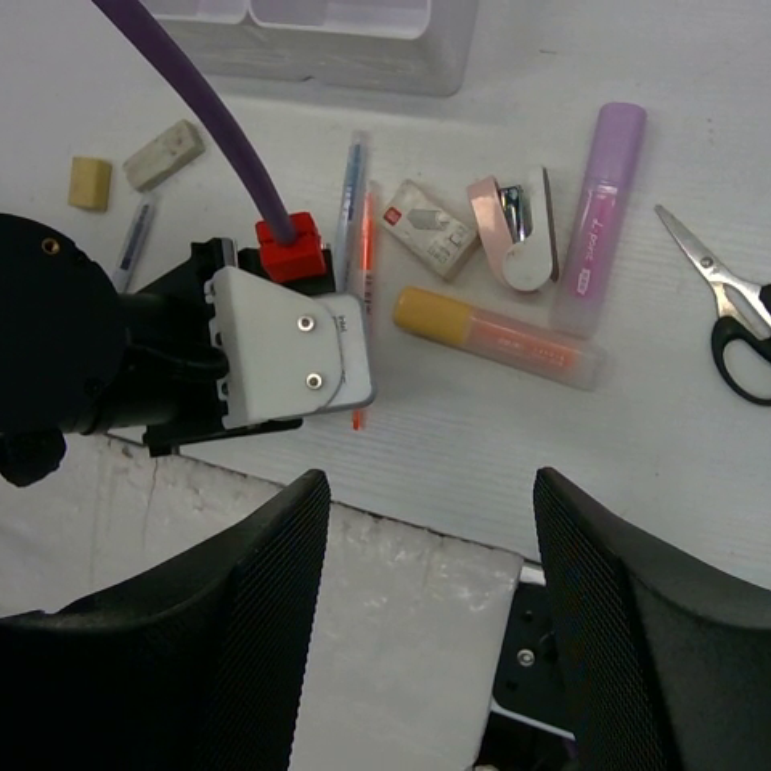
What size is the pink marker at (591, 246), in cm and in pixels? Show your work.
Real size ≈ 11.6 cm
Edge pixels: (571, 333), (626, 104)
Size in pixels = √((626 - 571)² + (333 - 104)²) = 236 px
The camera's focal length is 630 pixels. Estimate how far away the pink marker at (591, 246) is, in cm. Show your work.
Distance = focal length × real size / size in pixels = 630 × 11.6 / 236 = 31.0 cm
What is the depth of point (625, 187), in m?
0.32
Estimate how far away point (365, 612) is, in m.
0.37
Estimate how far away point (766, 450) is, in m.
0.31
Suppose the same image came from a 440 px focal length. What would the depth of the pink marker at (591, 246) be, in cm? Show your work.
Distance = focal length × real size / size in pixels = 440 × 11.6 / 236 = 21.6 cm
